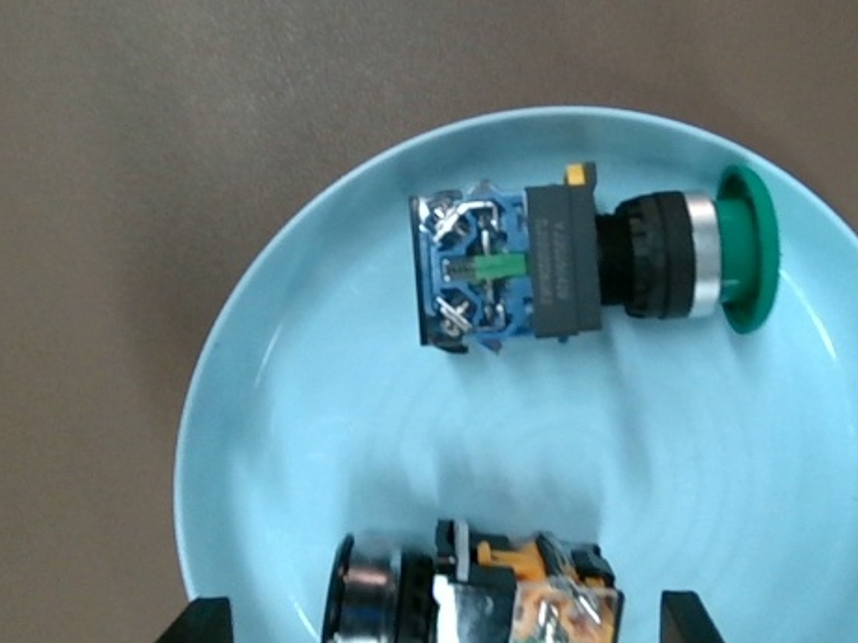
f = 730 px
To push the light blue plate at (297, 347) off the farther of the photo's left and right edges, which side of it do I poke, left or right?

left

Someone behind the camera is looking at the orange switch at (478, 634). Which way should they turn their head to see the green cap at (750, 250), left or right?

right

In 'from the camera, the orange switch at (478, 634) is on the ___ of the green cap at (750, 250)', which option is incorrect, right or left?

right

